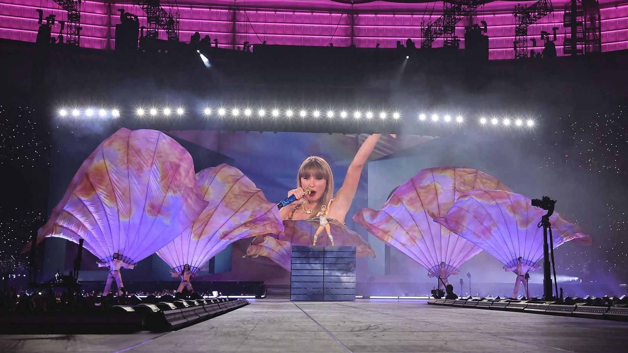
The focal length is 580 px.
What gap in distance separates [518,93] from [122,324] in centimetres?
2860

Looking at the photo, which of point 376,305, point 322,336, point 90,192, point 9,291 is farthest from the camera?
point 90,192

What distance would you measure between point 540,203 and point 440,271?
747 inches

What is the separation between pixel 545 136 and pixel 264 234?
19.1m

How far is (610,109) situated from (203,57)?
23270 millimetres

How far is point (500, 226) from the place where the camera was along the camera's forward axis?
34.3m

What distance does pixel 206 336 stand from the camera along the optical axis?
292 inches

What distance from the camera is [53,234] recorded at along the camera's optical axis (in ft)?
101

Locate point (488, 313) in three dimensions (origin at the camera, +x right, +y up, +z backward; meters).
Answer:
(4.78, -3.76, -15.69)

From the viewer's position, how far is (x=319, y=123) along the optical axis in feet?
113

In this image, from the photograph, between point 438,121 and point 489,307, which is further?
point 438,121

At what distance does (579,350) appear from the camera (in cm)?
535

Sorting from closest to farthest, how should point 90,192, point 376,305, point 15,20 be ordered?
point 376,305 → point 90,192 → point 15,20

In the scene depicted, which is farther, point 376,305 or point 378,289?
point 378,289

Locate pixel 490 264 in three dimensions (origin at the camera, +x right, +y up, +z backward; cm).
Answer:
(1263, -630, -4108)

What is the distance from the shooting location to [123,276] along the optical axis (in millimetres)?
37136

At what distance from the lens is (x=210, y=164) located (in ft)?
132

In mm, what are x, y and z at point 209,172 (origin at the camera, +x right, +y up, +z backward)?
(-6990, 296, -39021)

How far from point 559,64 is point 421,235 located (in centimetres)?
1425

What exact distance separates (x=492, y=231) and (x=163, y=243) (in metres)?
19.3

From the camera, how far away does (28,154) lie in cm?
3432

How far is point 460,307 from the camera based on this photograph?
22.1 m

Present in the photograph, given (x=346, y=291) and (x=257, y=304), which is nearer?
(x=257, y=304)
